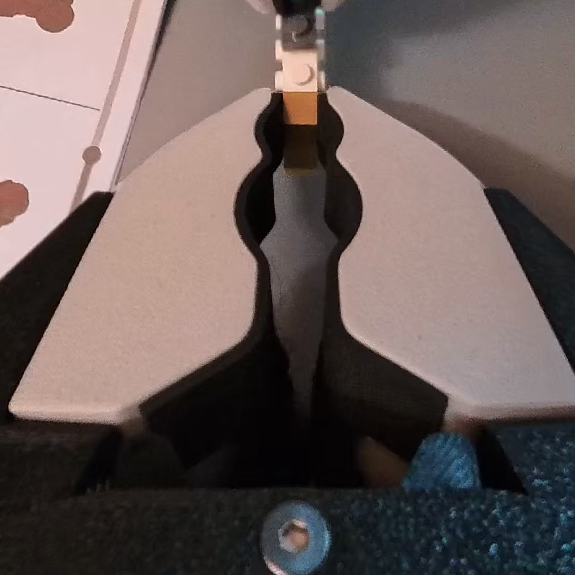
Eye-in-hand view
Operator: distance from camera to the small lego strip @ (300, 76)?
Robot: 4.8in
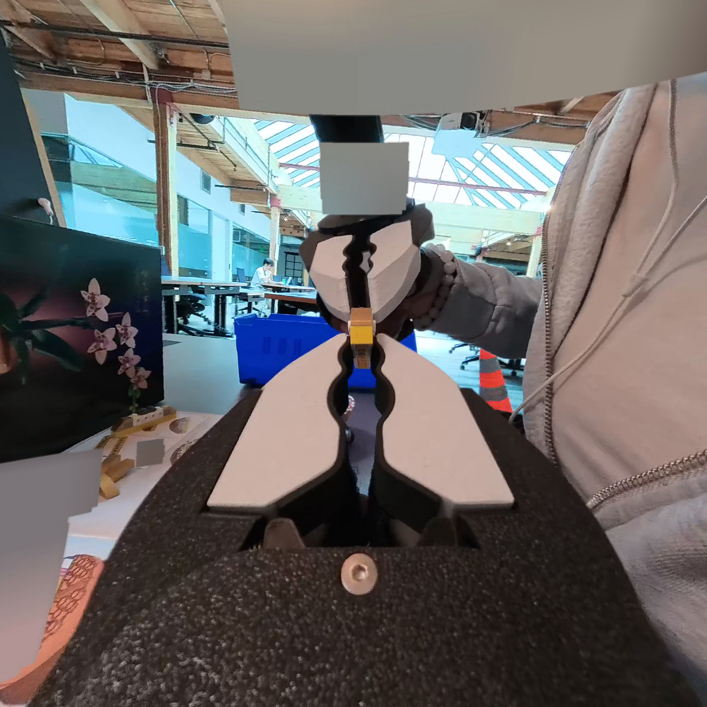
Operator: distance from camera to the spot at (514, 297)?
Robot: 11.9in
